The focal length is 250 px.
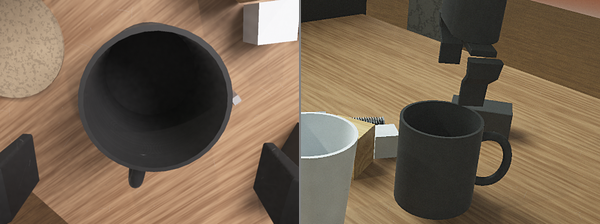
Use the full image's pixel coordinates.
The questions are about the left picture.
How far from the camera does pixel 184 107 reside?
22.5 centimetres

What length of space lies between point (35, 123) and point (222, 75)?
19.1cm

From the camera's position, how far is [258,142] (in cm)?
26.4

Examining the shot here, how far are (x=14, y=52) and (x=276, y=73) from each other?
23.9cm

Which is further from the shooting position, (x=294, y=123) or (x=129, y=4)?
(x=294, y=123)

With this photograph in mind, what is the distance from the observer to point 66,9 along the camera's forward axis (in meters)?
0.213

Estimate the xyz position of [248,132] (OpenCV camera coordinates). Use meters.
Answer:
(0.102, 0.021, 0.259)

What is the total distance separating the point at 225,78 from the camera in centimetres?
13.9

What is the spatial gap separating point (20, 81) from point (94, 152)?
98 millimetres

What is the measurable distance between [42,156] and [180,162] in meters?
0.168

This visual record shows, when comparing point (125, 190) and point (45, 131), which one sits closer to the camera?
point (45, 131)

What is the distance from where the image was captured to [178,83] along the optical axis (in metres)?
0.235

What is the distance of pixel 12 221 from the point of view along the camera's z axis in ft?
3.952

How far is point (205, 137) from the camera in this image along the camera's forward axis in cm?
16.1

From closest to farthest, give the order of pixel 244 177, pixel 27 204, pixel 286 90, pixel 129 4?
1. pixel 129 4
2. pixel 286 90
3. pixel 244 177
4. pixel 27 204

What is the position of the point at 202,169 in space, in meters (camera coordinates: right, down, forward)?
(0.057, 0.063, 0.273)

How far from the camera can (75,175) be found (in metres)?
0.271
